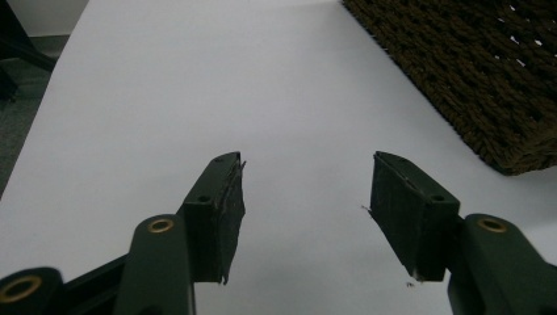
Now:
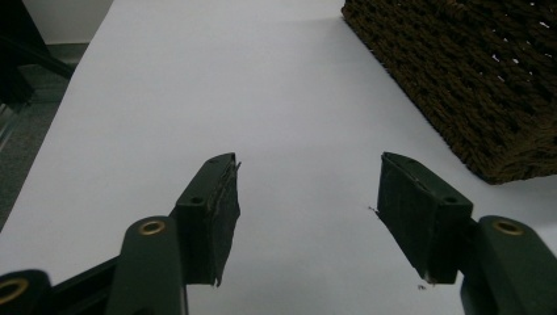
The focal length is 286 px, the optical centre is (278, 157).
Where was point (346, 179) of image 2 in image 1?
[354, 175]
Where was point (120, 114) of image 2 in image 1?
[107, 112]
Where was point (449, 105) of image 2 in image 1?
[461, 92]
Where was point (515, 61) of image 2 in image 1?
[538, 42]
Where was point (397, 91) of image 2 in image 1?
[402, 78]
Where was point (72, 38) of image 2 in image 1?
[55, 30]
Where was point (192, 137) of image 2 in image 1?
[187, 134]
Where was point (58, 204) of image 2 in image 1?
[43, 213]
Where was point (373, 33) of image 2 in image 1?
[375, 17]
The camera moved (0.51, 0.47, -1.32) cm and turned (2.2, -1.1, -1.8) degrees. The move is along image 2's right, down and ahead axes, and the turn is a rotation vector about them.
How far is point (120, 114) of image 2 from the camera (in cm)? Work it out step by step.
In image 1: (107, 112)
Lens distortion: small
Corrected for the turn = (107, 112) rotated by (-2.2, 1.1, 1.8) degrees = (117, 118)
Disparity in y = 118 - 114 = 4 px, too small to triangulate
Depth by eye ≈ 21.6 cm
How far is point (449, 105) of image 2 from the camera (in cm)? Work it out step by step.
In image 1: (461, 92)
Lens distortion: small
Corrected for the turn = (461, 92) rotated by (-2.2, 1.1, 1.8) degrees = (469, 109)
Disparity in x = 469 - 449 = 20 px
Pixels from centre = 469 - 278 = 191 px
Depth = (focal length × move right - pixels from centre × move ahead) / disparity = (286 × 0.51 - 191 × (-1.32)) / 20 = (145.86 - (-252.12)) / 20 = 397.98 / 20 = 19.9 cm
